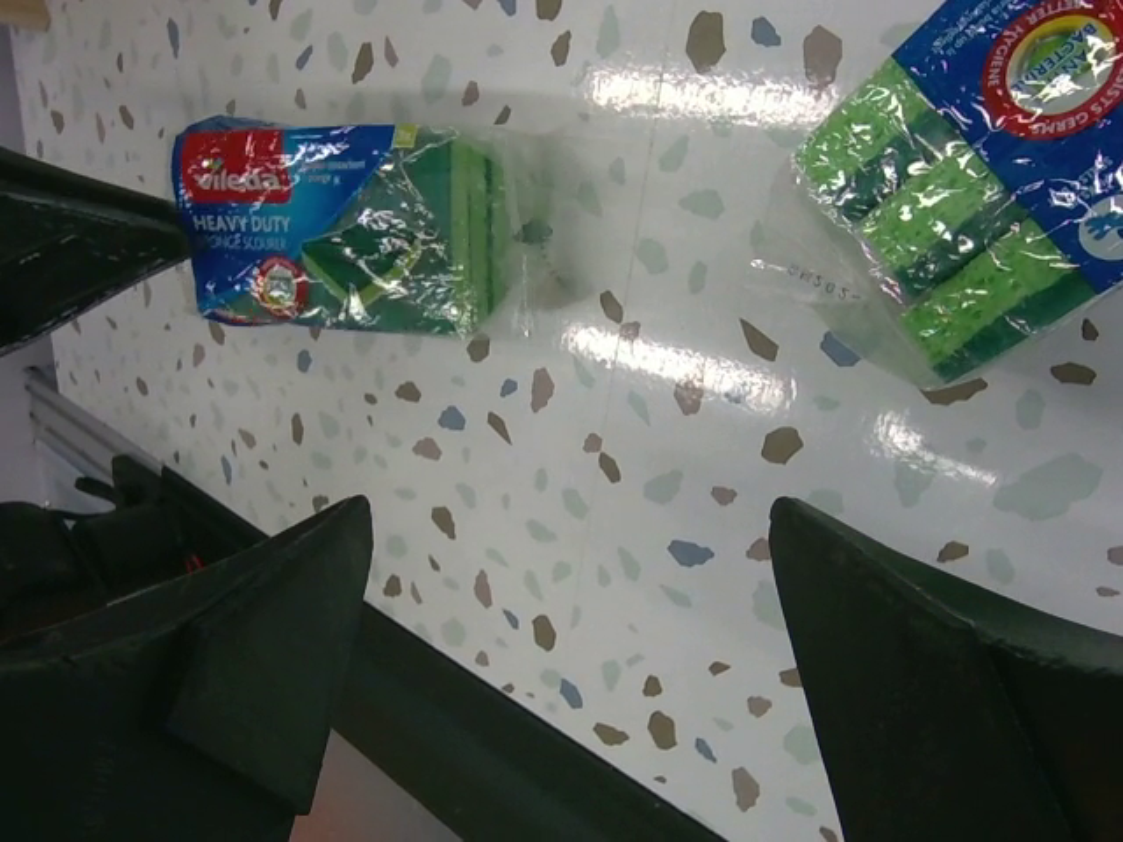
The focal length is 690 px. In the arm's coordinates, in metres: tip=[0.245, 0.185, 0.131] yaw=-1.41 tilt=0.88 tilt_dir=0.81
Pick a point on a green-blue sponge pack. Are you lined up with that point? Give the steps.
Green-blue sponge pack: at (969, 165)
Spot straight below the gripper: (773, 424)
Error right in the picture: about 0.063 m
Error up in the picture: about 0.072 m
Picture right, in the arm's axes = (cos(yaw), sin(yaw)) = (cos(-1.41), sin(-1.41)) = (0.160, -0.987)
Picture up, in the arm's axes = (-sin(yaw), cos(yaw)) = (0.987, 0.160)
Move = error right * picture right + error up * picture up = 0.063 * (0.160, -0.987) + 0.072 * (0.987, 0.160) = (0.081, -0.051) m
Goal = tip + move = (0.245, 0.185) + (0.081, -0.051) = (0.326, 0.134) m
Distance to move = sqrt(0.081^2 + (-0.051)^2) = 0.096 m
Lined up (within 0.02 m)? 0.096 >= 0.02, so no
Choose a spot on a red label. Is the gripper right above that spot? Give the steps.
Red label: at (239, 167)
Spot straight below the gripper: (773, 424)
Error right in the picture: about -0.177 m
Error up in the picture: about 0.091 m
Picture right, in the arm's axes = (cos(yaw), sin(yaw)) = (cos(-1.41), sin(-1.41)) = (0.160, -0.987)
Picture up, in the arm's axes = (-sin(yaw), cos(yaw)) = (0.987, 0.160)
Move = error right * picture right + error up * picture up = -0.177 * (0.160, -0.987) + 0.091 * (0.987, 0.160) = (0.061, 0.189) m
Goal = tip + move = (0.245, 0.185) + (0.061, 0.189) = (0.306, 0.374) m
Distance to move = sqrt(0.061^2 + 0.189^2) = 0.199 m
Lined up (within 0.02 m)? 0.199 >= 0.02, so no
